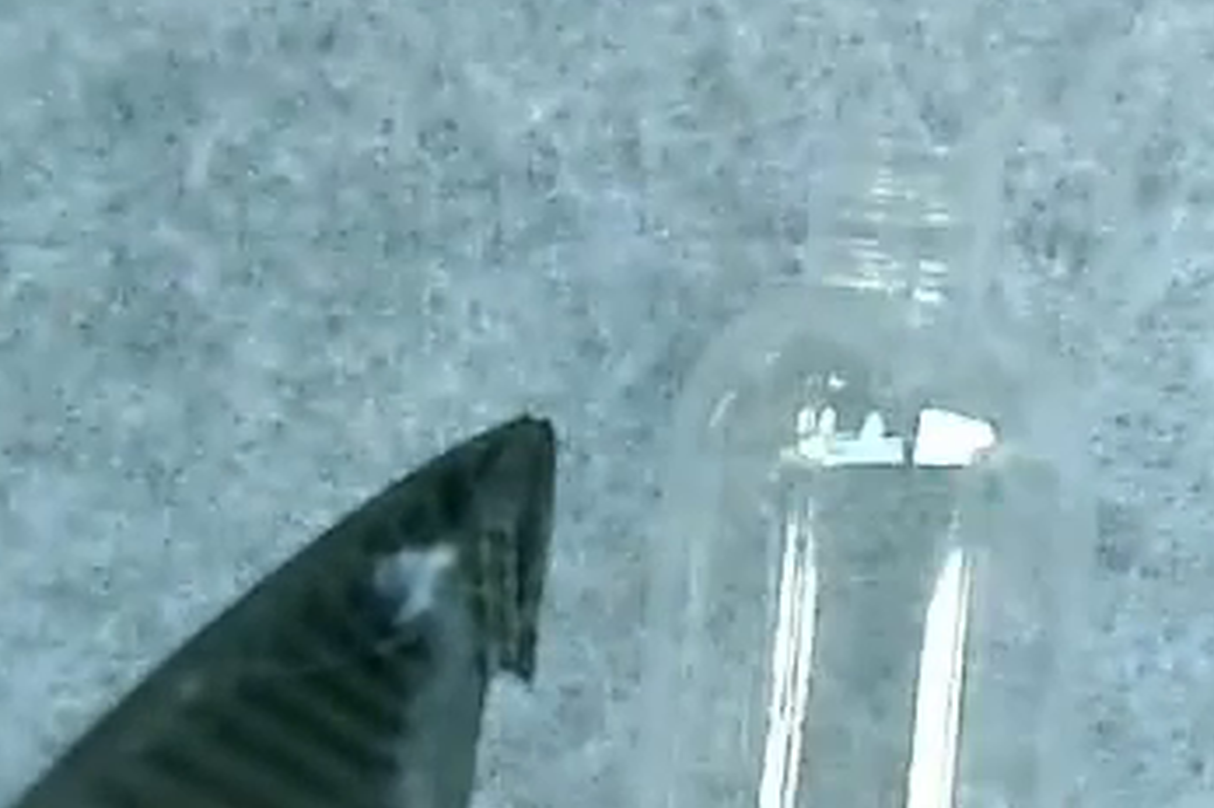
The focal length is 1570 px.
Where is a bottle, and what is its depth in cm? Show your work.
Location: (872, 515)
Opposite edges: (656, 568), (1077, 606)
Span in pixels = sqrt((1077 - 656)^2 + (606 - 568)^2) = 423 px
True span: about 4.8 cm
Depth = focal length * true span / span in pixels = 1570 * 4.8 / 423 = 17.8 cm
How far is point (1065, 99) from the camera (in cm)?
17.3
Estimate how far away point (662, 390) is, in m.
0.171
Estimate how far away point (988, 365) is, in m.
0.174
